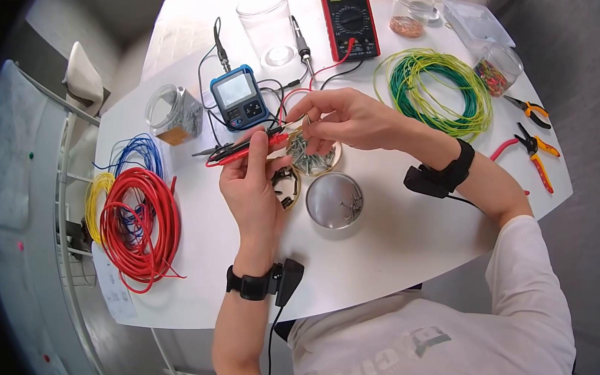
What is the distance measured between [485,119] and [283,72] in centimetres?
39.6

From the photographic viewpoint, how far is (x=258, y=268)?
260 millimetres

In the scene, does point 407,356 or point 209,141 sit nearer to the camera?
point 407,356

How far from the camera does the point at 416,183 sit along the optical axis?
0.283m

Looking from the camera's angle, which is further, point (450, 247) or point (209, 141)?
point (209, 141)

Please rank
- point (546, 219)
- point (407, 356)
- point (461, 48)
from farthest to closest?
point (461, 48)
point (546, 219)
point (407, 356)

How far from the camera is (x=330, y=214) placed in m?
0.334

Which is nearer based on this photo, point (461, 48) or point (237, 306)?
point (237, 306)

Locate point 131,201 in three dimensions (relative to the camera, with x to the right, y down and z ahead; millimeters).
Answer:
(-368, 29, 395)

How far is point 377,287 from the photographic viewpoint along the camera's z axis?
0.999 feet

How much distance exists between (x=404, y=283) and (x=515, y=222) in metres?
0.190

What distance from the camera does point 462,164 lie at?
0.227 m

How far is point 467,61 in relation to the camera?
0.341 metres

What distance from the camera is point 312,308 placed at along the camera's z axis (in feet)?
1.044

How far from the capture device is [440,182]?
10.23 inches

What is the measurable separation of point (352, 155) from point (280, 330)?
437 mm

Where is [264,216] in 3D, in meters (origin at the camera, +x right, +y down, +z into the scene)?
(-0.038, 0.031, 0.246)

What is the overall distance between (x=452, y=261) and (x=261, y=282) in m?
0.288

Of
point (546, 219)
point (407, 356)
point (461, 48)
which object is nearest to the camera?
point (407, 356)

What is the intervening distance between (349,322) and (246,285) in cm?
21.7

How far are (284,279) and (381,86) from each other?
0.345 metres

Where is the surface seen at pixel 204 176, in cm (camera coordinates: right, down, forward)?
(-17.1, -2.0, 38.2)

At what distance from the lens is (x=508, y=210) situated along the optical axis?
221mm
